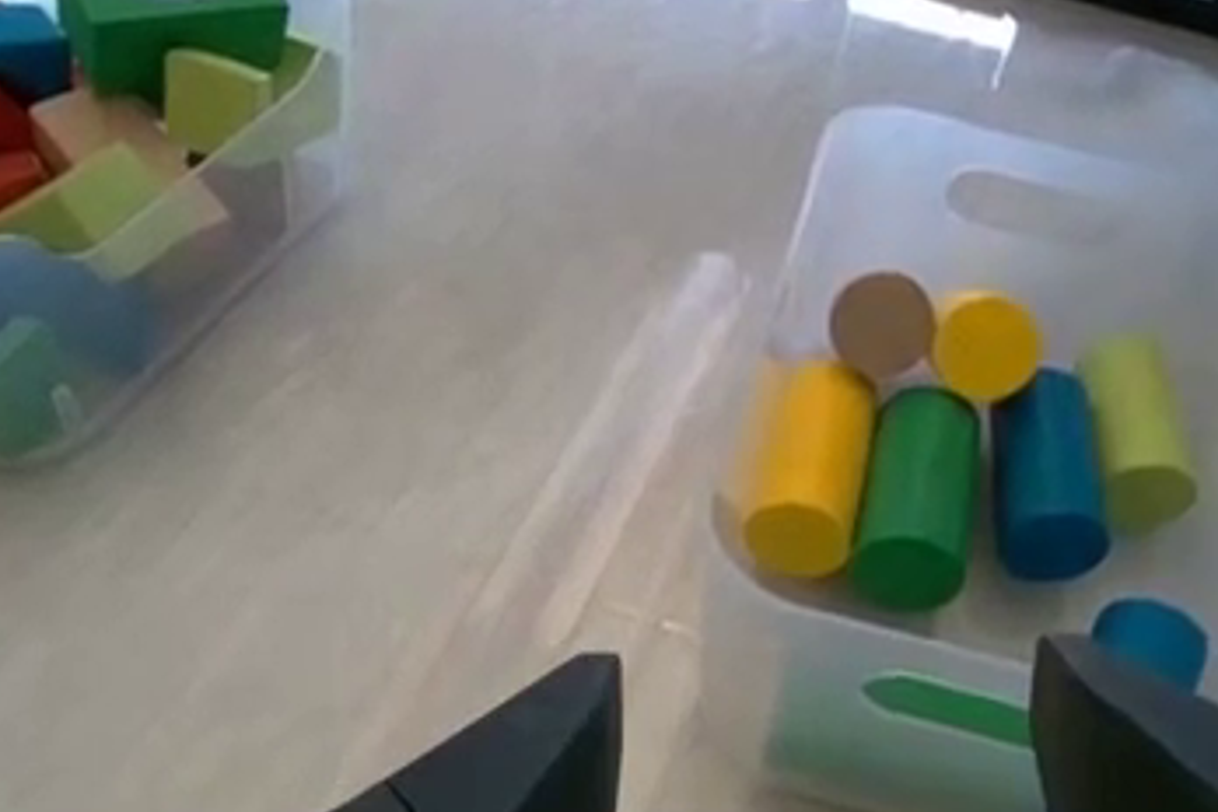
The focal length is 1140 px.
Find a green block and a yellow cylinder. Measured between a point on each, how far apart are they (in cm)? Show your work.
Green block: at (131, 26), depth ≈ 33.2 cm
Yellow cylinder: at (817, 411), depth ≈ 31.9 cm
Difference in the image plane ≈ 23.1 cm
Depth difference = 33.2 - 31.9 = 1.3 cm
Straight-line distance = sqrt(difference in the image plane^2 + depth difference^2) = sqrt(23.1^2 + 1.3^2) = 23.1 cm
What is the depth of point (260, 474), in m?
0.329
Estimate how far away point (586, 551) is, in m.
0.324
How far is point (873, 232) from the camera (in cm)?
34.2
